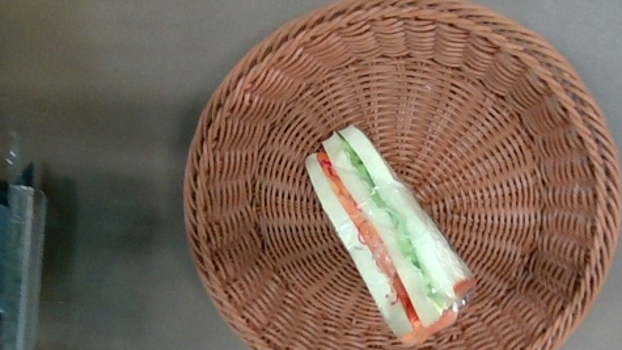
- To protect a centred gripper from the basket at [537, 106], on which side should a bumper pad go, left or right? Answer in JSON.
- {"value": "right"}
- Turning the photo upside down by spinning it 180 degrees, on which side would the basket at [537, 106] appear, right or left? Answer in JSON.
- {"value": "left"}
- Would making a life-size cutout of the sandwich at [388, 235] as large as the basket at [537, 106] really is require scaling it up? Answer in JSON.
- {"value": "yes"}
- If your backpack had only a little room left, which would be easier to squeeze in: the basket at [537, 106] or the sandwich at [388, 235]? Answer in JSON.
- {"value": "the sandwich"}
